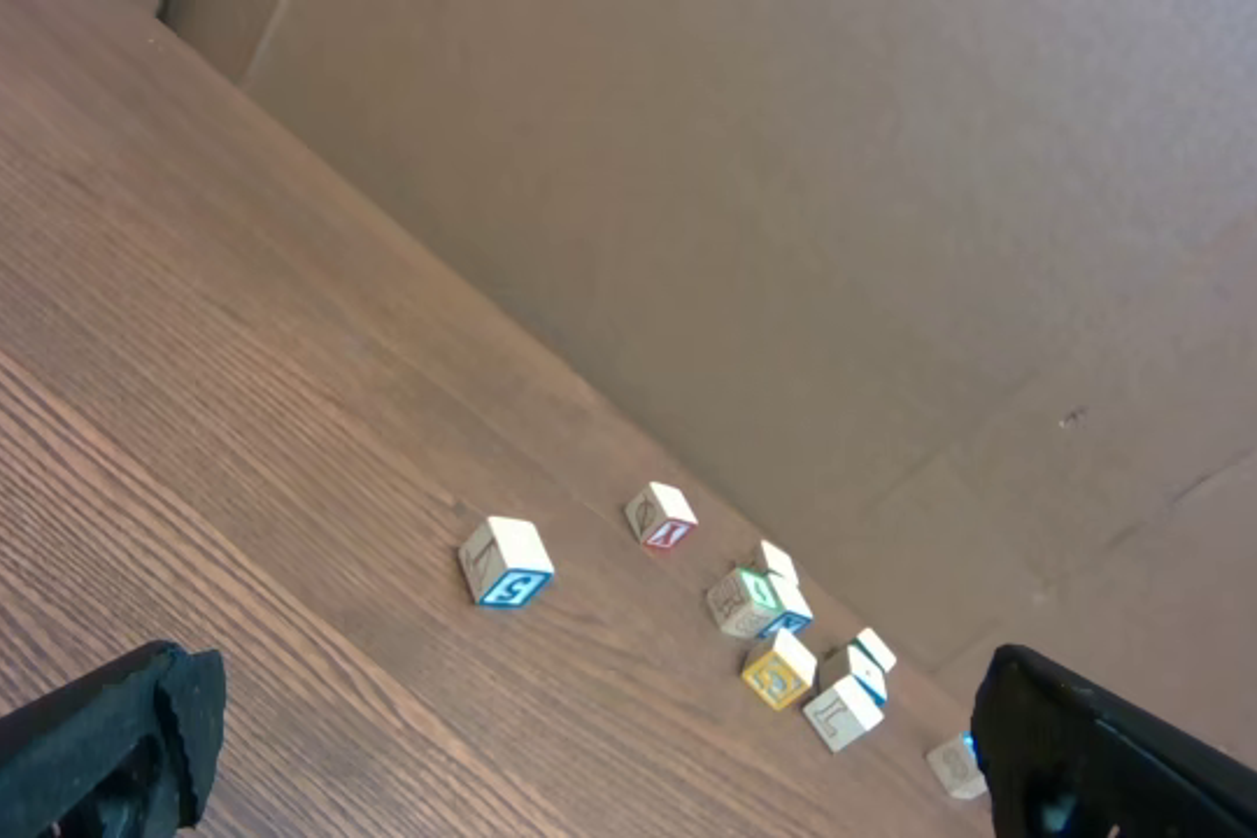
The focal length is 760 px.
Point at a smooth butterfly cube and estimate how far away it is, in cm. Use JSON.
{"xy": [783, 662], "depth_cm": 44.5}
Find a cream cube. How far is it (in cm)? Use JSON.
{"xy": [503, 555], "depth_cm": 34.7}
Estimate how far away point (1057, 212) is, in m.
0.522
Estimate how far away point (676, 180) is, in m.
0.590
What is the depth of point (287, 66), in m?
0.658
